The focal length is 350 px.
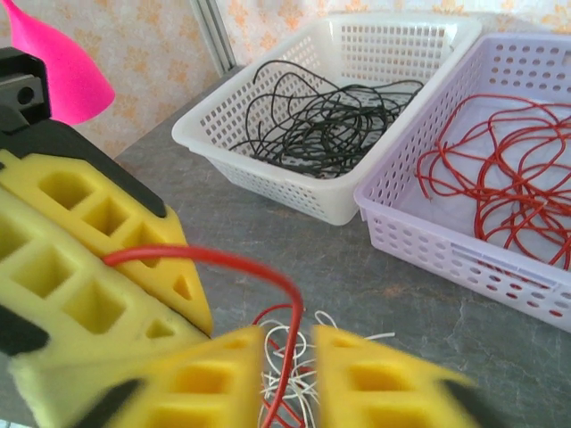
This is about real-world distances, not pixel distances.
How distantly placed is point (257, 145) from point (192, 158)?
0.122 metres

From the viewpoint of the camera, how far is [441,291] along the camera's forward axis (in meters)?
0.319

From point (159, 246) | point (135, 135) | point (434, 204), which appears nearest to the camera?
point (159, 246)

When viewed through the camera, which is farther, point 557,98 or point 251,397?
point 557,98

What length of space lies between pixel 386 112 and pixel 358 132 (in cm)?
5.5

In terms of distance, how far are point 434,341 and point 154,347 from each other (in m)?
0.274

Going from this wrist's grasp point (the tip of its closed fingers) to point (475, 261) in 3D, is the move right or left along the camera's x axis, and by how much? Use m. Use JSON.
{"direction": "right", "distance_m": 0.148}

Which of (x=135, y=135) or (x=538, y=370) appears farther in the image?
(x=135, y=135)

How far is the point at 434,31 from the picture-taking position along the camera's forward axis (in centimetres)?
47.0

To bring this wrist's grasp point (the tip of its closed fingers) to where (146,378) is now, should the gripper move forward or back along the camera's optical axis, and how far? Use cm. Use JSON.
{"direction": "back", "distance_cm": 2.9}

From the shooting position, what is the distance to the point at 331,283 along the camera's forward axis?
1.153 ft

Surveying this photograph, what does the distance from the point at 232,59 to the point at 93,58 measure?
0.303 metres

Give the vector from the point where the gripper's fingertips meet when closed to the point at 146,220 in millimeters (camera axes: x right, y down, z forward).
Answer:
(-39, -33, 2)

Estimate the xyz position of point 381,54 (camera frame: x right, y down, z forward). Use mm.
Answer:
(142, -241, 535)

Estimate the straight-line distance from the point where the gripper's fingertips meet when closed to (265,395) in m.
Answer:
0.231

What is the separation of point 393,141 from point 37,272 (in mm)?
297

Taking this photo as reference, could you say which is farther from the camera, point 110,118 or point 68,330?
point 110,118

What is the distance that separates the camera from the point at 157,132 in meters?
0.653

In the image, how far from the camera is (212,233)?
43.9 cm

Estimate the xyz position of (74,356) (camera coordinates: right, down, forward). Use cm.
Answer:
(-4.1, 2.8, 6.6)

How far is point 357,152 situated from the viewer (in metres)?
0.447

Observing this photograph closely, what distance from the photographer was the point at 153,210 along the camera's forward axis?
0.098 meters

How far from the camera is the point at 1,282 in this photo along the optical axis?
0.065 m

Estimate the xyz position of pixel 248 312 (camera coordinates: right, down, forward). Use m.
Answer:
(-0.041, 0.102, 0.352)

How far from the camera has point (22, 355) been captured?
62 millimetres

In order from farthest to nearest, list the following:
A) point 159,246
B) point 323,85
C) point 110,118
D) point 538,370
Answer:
point 110,118, point 323,85, point 538,370, point 159,246

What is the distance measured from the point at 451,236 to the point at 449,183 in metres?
0.157
